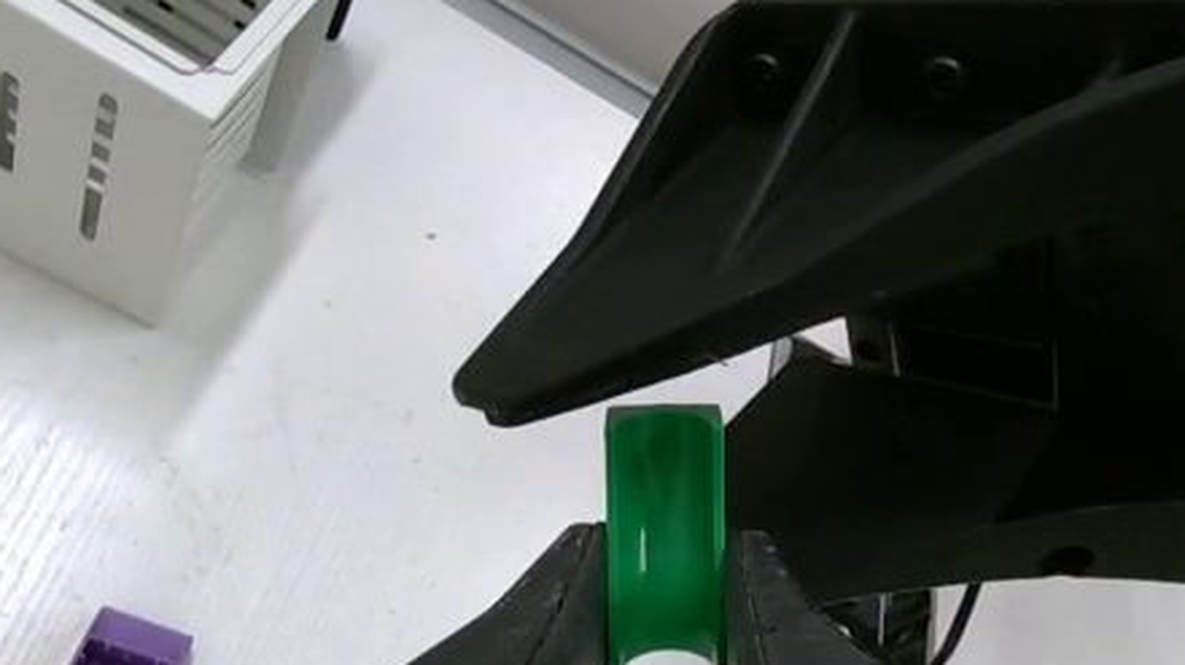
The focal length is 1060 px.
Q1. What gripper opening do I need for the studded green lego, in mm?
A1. It's about 15mm across.

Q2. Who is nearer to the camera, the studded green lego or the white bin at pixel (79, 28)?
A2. The studded green lego.

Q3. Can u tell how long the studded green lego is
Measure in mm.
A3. Probably 32mm.

